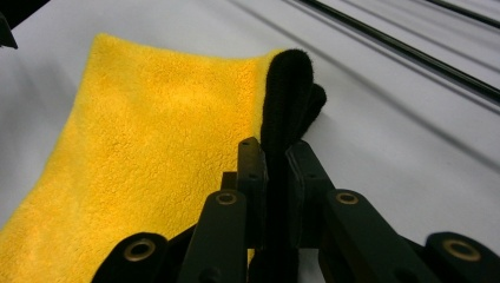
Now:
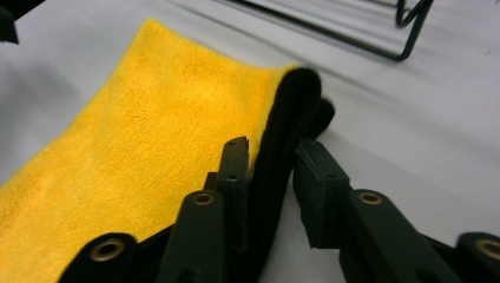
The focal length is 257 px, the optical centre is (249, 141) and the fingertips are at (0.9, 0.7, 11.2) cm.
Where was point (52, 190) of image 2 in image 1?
[43, 249]
